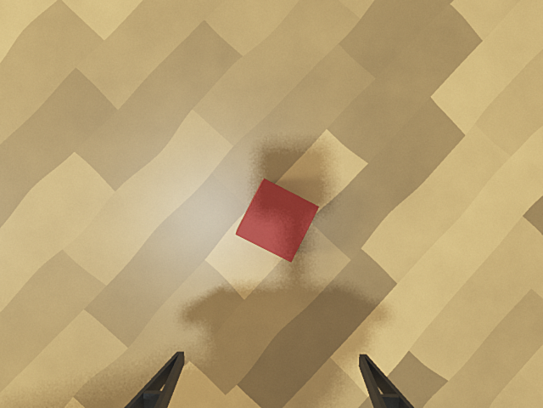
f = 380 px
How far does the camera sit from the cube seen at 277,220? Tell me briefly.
Around 0.243 m.
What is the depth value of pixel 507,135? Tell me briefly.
Depth: 0.296 m.
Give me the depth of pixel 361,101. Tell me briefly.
Looks like 0.288 m.
